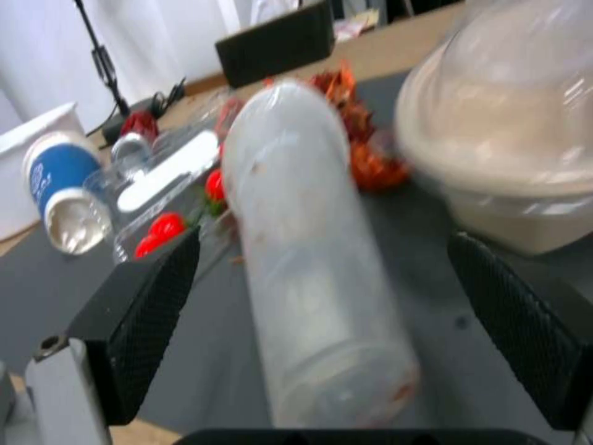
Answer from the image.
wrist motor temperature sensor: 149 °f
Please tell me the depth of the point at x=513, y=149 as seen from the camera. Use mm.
128

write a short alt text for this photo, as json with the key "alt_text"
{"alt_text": "a cloudy plastic bottle or tube lying on a dark surface in front of a robot gripper, with assorted items behind it"}

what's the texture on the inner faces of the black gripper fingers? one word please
ridged

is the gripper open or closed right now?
it's open

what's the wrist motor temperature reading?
149 °f

